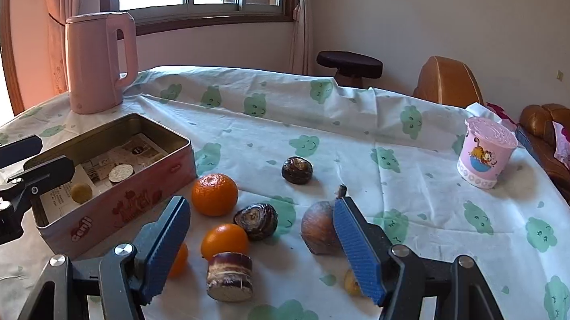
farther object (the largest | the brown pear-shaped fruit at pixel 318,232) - the largest
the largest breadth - 2 inches
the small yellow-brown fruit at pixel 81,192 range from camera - 9 inches
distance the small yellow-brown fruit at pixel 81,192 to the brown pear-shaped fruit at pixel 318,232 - 10 inches
